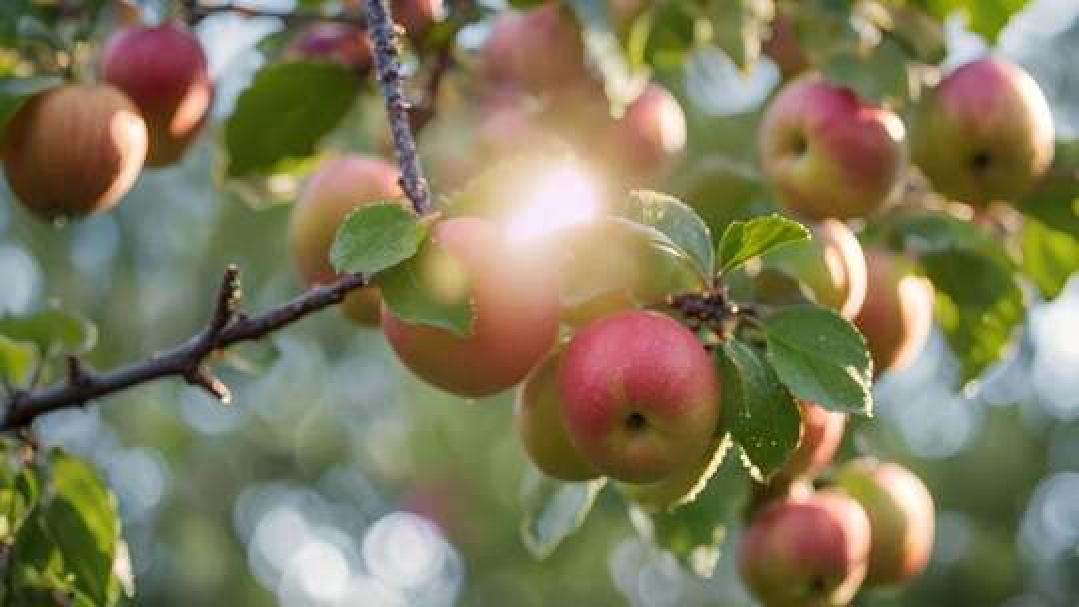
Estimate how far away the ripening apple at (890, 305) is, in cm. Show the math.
Edge pixels: (894, 253), (878, 377)
Actual span ≈ 5.9 cm
Apparent span = sqrt((894 - 878)^2 + (377 - 253)^2) = 125 px
Focal length ≈ 3370 px
Depth = focal length * actual span / apparent span = 3370 * 5.9 / 125 = 159.1 cm
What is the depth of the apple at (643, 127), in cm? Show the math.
Edge pixels: (680, 103), (619, 168)
Actual span ≈ 4.4 cm
Apparent span = sqrt((680 - 619)^2 + (168 - 103)^2) = 89 px
Depth = focal length * actual span / apparent span = 3370 * 4.4 / 89 = 166.6 cm
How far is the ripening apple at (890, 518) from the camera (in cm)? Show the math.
Edge pixels: (862, 457), (902, 583)
Actual span ≈ 6.5 cm
Apparent span = sqrt((902 - 862)^2 + (583 - 457)^2) = 132 px
Depth = focal length * actual span / apparent span = 3370 * 6.5 / 132 = 165.9 cm
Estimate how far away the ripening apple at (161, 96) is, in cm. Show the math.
Edge pixels: (118, 32), (184, 156)
Actual span ≈ 6.7 cm
Apparent span = sqrt((184 - 118)^2 + (156 - 32)^2) = 140 px
Depth = focal length * actual span / apparent span = 3370 * 6.7 / 140 = 161.3 cm
